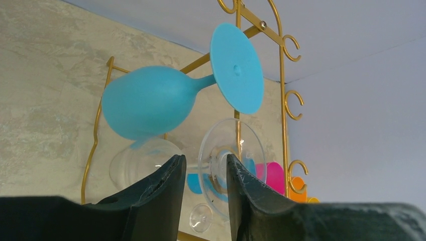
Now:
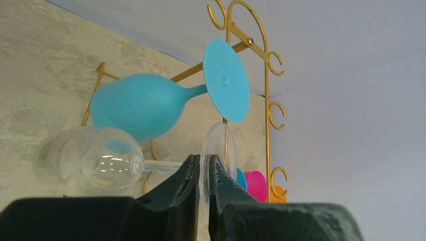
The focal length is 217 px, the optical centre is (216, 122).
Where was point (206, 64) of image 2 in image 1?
[213, 53]
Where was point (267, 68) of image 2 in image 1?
[282, 53]
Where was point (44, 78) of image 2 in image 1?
[56, 76]
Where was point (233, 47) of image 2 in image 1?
[244, 32]
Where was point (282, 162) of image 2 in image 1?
[301, 151]
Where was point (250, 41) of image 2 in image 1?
[263, 24]
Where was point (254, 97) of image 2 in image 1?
[270, 83]
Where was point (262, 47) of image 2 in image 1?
[276, 30]
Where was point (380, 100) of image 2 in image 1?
[410, 81]
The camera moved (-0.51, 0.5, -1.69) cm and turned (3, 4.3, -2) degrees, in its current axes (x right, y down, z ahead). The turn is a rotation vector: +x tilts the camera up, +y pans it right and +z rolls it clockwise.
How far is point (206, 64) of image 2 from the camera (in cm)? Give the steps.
In image 1: (213, 53)
Lens distortion: small
With the camera's turn undone = (213, 53) rotated by (-3, -4.3, 2) degrees = (199, 65)
Shift in x = 199 - 206 = -7 px, too small to triangulate
Depth ≈ 16.9 cm
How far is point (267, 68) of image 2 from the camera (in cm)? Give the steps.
In image 1: (282, 53)
Lens distortion: small
With the camera's turn undone = (282, 53) rotated by (-3, -4.3, 2) degrees = (266, 69)
Shift in x = 266 - 267 = -1 px, too small to triangulate
Depth ≈ 27.9 cm
